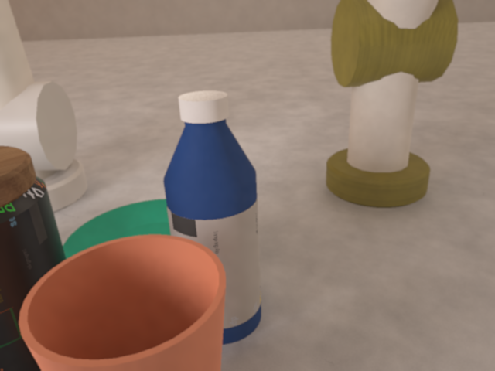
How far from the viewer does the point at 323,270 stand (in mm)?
365

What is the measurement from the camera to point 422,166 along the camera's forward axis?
19.02 inches

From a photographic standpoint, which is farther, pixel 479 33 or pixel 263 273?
pixel 479 33

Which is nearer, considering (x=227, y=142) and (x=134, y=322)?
(x=134, y=322)

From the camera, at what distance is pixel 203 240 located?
255mm

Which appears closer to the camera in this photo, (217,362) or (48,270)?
(217,362)

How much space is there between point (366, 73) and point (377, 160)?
0.334ft

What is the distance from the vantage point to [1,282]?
0.669 ft

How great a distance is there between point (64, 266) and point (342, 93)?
3.062ft

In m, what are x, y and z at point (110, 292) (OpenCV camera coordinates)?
(-0.073, 0.057, 0.216)

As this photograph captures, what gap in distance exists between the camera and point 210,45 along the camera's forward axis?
7.556 feet

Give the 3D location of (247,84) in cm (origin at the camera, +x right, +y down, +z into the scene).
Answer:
(0.1, -29.4, 118.3)

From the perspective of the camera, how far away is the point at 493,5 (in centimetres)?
294.5

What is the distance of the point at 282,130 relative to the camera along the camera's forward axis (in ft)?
2.490

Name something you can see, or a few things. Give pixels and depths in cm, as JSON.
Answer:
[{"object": "bottle", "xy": [217, 204], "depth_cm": 24.5}]

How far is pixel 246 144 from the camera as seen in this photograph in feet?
2.267

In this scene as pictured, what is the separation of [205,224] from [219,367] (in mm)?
87

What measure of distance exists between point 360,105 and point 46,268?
359mm
